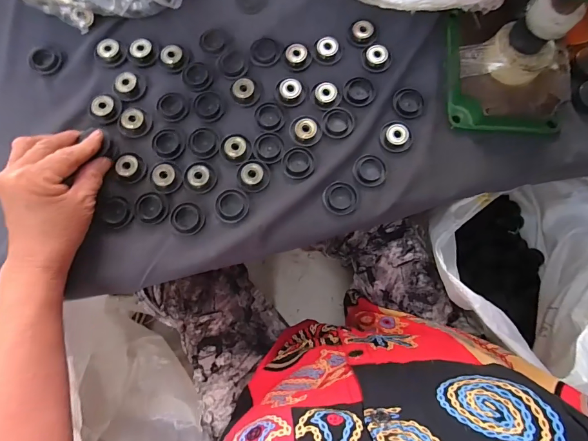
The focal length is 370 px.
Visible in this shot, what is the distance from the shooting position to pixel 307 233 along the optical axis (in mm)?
370

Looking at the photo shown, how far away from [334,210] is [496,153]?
17.4cm

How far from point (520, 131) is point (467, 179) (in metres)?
0.078

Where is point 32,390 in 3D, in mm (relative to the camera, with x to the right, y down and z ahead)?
(-203, 132, 298)

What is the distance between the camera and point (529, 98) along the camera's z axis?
0.353 meters

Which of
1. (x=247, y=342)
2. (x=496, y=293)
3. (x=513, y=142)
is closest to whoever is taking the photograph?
(x=513, y=142)

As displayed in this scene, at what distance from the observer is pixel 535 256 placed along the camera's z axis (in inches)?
24.58

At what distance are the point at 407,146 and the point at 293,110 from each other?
0.416 feet

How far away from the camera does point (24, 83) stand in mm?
401

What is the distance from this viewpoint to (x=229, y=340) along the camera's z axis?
0.444 m

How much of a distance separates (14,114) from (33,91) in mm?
33

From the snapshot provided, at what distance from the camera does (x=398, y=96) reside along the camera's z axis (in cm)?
38.0

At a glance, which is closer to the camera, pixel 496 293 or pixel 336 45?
pixel 336 45

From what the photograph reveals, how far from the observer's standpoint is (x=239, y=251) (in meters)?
0.366

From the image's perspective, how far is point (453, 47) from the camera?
37.9 centimetres

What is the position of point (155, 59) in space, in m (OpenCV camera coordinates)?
(-0.150, -0.176, 0.398)

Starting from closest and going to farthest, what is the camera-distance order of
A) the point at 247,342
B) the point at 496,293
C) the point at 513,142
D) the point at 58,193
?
the point at 58,193 < the point at 513,142 < the point at 247,342 < the point at 496,293

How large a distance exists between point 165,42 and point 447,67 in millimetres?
308

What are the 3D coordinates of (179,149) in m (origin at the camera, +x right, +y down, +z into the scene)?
(-0.118, -0.074, 0.381)

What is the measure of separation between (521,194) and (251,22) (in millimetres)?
548

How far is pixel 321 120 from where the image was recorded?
0.382 metres

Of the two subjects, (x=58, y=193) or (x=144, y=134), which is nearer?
(x=58, y=193)
